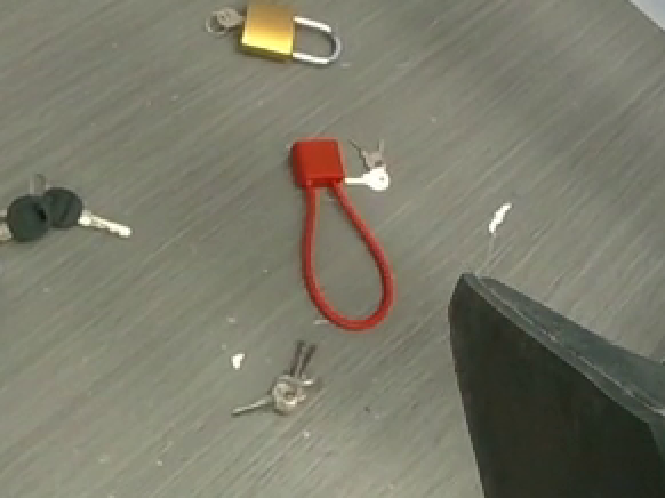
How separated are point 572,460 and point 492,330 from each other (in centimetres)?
2.9

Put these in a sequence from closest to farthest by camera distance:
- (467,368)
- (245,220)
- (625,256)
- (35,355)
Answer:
(467,368)
(35,355)
(245,220)
(625,256)

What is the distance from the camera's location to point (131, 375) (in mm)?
561

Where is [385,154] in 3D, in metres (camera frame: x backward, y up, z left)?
(-0.692, 0.073, -0.038)

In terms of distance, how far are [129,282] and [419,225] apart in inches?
8.61

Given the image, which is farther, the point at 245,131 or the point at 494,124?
the point at 494,124

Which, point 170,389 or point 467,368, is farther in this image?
point 170,389

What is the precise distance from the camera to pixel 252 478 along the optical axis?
55.9 centimetres

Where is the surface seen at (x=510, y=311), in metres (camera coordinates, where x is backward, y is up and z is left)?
(-0.128, -0.008, -0.024)

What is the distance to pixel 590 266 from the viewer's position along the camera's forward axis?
0.704 meters

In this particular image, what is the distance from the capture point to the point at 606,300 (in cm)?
69.5

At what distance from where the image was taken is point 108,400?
550 mm

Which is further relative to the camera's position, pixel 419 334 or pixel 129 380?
pixel 419 334

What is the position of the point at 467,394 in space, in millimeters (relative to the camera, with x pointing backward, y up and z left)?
(-148, -23, -21)

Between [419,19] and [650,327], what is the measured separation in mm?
302

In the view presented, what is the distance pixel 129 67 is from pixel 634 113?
424mm

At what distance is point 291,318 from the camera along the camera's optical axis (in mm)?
611

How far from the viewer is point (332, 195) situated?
662mm

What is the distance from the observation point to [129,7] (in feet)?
2.229

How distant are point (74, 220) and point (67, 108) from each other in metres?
0.092

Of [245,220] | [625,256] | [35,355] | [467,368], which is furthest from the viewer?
[625,256]

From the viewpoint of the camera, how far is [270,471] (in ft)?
1.850

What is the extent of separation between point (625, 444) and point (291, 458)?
0.492m
